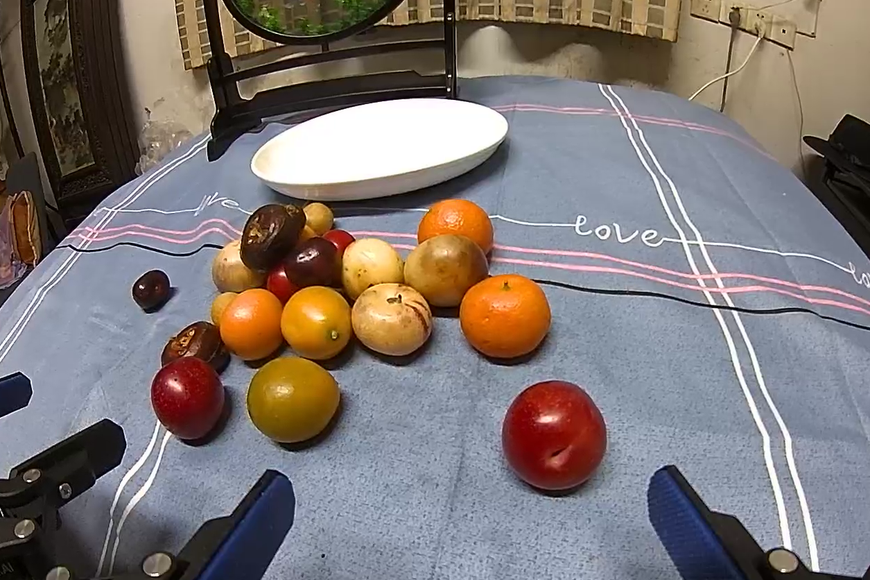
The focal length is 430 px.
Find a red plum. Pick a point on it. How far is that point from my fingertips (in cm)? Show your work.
Where the fingertips would meet: pixel (476, 467), depth ≈ 12.9 cm
Red plum: pixel (553, 435), depth ≈ 14.6 cm
Forward = object depth − fingertip depth = 14.6 − 12.9 = 1.7 cm
Right of the fingertips ≈ 2.7 cm
Down from the fingertips ≈ -0.7 cm
Total distance = √(forward² + right² + down²) = √(1.7² + 2.7² + (-0.7)²) = 3.3 cm
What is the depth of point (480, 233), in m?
0.246
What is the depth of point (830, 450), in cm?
15.6
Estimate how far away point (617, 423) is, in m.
0.183
